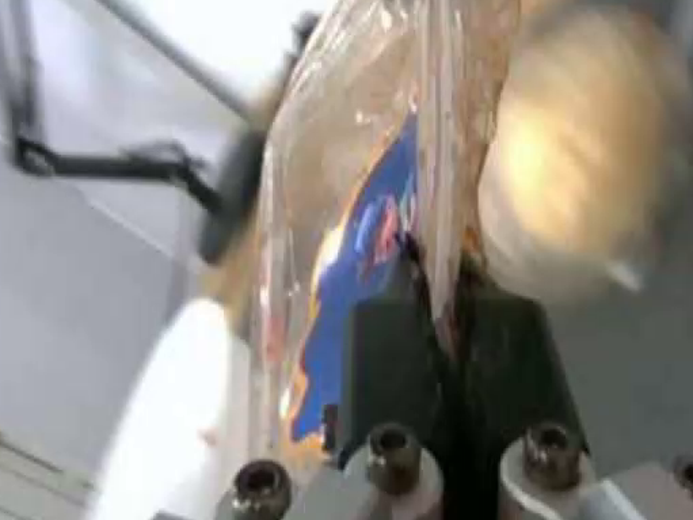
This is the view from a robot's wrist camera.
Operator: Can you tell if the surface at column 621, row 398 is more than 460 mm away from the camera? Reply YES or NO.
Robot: NO.
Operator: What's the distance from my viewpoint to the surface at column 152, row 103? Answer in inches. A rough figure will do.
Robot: About 41 in.
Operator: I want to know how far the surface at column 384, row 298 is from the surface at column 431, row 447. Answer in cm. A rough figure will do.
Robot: About 3 cm.
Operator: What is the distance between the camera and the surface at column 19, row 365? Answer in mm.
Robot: About 1139 mm.
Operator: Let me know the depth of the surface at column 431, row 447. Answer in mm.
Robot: About 98 mm.
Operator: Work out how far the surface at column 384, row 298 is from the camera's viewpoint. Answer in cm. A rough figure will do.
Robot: About 12 cm.
